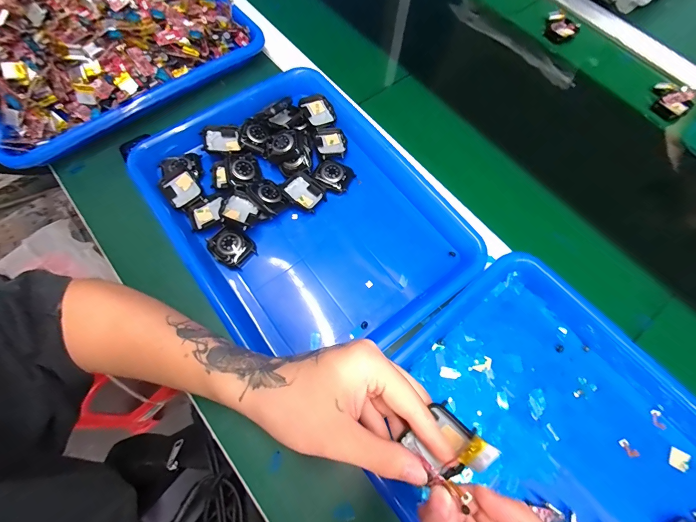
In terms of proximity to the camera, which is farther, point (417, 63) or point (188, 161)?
point (417, 63)

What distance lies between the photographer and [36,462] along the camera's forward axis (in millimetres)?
266

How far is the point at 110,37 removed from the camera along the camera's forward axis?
1.250 feet

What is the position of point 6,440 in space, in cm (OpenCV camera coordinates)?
(-24.4, 12.8, 23.5)

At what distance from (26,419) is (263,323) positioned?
0.610 feet

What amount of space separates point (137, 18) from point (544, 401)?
59.7cm

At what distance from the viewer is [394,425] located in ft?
0.747

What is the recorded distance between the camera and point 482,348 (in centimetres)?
31.3

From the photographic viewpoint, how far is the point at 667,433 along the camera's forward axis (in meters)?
0.295

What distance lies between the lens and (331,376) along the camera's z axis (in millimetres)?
200

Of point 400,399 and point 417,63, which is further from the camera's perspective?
point 417,63

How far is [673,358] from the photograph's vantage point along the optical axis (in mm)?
764

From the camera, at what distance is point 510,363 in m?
0.308

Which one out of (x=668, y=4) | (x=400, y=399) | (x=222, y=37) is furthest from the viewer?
(x=668, y=4)

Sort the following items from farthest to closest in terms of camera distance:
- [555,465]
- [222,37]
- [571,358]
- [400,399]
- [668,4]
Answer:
[668,4], [222,37], [571,358], [555,465], [400,399]

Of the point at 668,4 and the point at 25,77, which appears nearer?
the point at 25,77

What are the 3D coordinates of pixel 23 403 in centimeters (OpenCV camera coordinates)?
(-24.1, 10.6, 24.4)

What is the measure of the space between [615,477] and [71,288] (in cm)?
48.7

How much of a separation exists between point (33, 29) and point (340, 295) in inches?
18.54

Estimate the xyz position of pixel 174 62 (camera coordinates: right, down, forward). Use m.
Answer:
(-0.212, -0.242, 0.402)

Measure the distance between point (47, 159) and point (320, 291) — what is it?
336mm

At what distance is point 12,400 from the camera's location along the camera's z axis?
236mm

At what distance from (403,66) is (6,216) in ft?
4.497
